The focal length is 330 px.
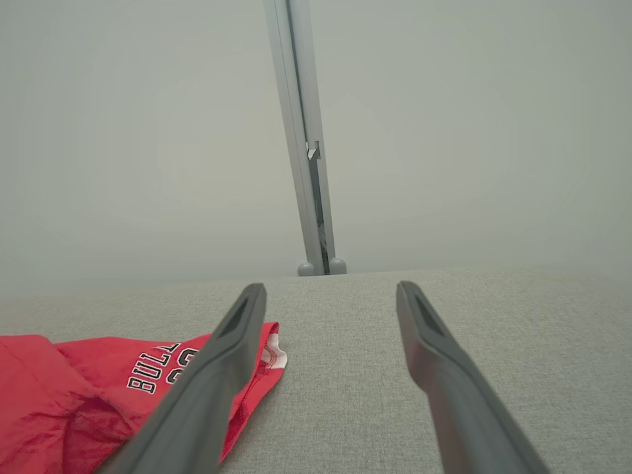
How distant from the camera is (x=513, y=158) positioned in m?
0.63

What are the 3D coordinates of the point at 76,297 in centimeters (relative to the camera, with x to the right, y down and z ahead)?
(-36.2, 9.1, 48.9)

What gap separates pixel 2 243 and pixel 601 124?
1.35 m

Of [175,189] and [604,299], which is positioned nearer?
[604,299]

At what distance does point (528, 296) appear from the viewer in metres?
0.35

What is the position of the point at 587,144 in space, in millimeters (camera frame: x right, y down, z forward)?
(519, -178, 603)

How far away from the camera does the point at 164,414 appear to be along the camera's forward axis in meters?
0.06

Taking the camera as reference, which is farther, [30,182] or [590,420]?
[30,182]

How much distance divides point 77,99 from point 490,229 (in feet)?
2.89

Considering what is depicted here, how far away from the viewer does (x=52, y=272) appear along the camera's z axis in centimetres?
82.5

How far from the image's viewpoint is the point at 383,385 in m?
0.25

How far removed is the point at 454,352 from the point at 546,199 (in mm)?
734

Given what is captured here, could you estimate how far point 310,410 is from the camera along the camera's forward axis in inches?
9.36

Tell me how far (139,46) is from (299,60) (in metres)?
0.29

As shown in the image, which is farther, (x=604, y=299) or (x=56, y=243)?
(x=56, y=243)

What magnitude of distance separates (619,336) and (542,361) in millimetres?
93

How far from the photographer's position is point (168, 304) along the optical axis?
42.0 centimetres

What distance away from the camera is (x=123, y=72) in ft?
2.08

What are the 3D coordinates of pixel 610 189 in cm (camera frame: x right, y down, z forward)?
(59.6, -9.7, 62.9)

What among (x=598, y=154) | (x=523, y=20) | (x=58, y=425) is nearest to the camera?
(x=58, y=425)

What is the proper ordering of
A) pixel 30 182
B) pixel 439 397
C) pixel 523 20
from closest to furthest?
pixel 439 397
pixel 523 20
pixel 30 182

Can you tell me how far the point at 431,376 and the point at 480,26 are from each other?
0.67m

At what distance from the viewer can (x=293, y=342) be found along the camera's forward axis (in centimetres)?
31.2
